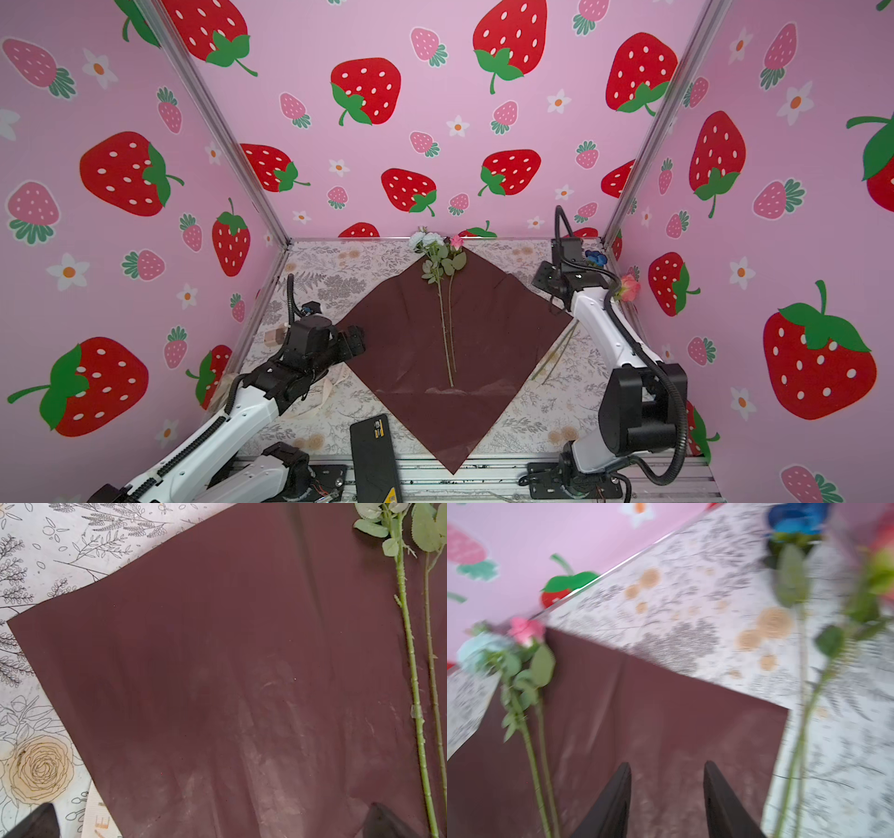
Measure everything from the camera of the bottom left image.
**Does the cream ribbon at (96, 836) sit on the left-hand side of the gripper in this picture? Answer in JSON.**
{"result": true}

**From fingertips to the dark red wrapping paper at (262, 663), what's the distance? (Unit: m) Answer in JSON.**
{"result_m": 0.182}

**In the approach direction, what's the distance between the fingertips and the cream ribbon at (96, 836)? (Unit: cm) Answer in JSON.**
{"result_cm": 6.3}

